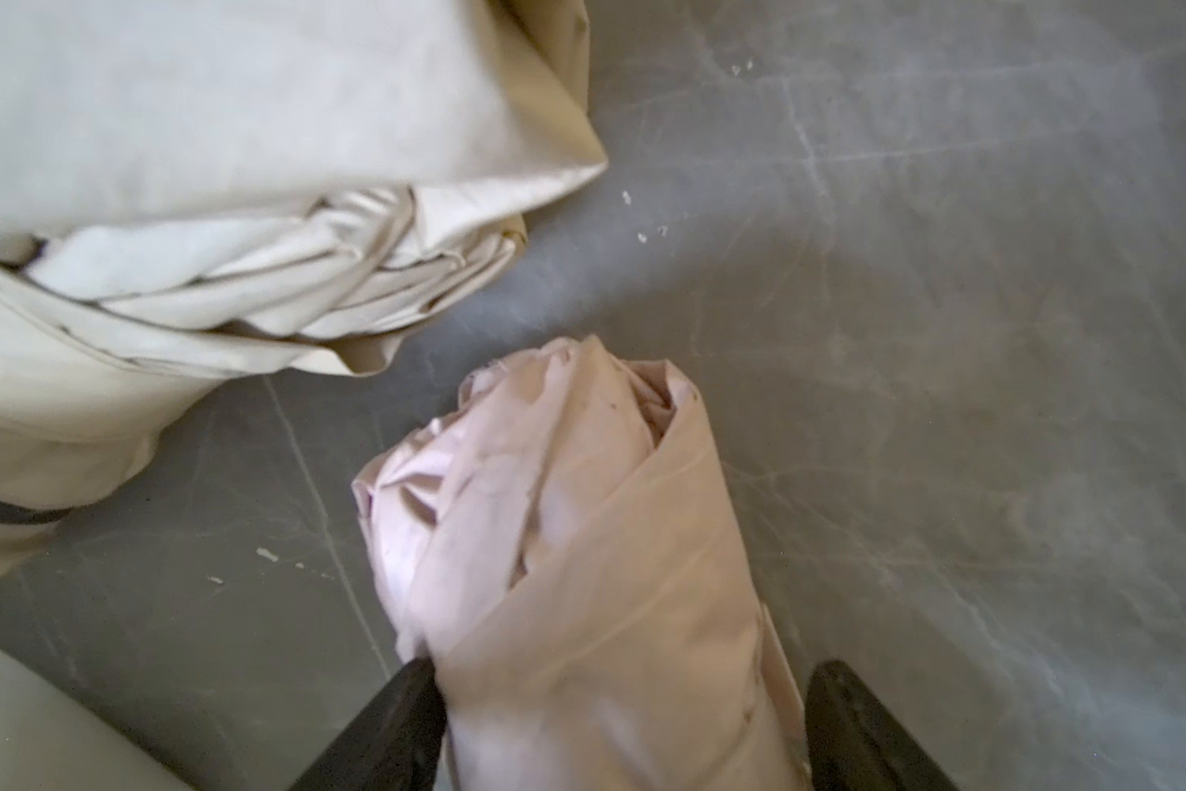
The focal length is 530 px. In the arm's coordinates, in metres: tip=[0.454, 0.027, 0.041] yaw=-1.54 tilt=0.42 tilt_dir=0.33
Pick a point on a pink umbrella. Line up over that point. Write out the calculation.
Pink umbrella: pixel (581, 567)
Where the gripper would land: (618, 690)
Gap right in the picture: about -0.003 m
Gap up in the picture: about 0.027 m
Picture right, in the arm's axes = (cos(yaw), sin(yaw)) = (cos(-1.54), sin(-1.54)) = (0.031, -1.000)
Picture up, in the arm's axes = (-sin(yaw), cos(yaw)) = (1.000, 0.031)
Move = gap right * picture right + gap up * picture up = -0.003 * (0.031, -1.000) + 0.027 * (1.000, 0.031) = (0.027, 0.004) m
Goal = tip + move = (0.454, 0.027) + (0.027, 0.004) = (0.481, 0.031) m
Length of the move = sqrt(0.027^2 + 0.004^2) = 0.027 m
Lined up before the move (within 0.02 m)? 0.027 >= 0.02, so no
